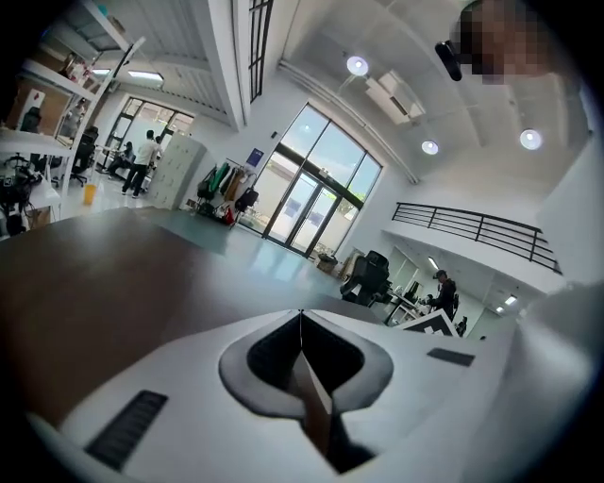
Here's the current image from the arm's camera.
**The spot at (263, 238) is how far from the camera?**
4235 mm

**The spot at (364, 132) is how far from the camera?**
3909 mm

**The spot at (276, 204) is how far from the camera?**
4091 mm

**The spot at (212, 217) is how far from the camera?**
3282 mm

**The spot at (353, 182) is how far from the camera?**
4592 mm

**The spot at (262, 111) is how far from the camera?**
2961 mm

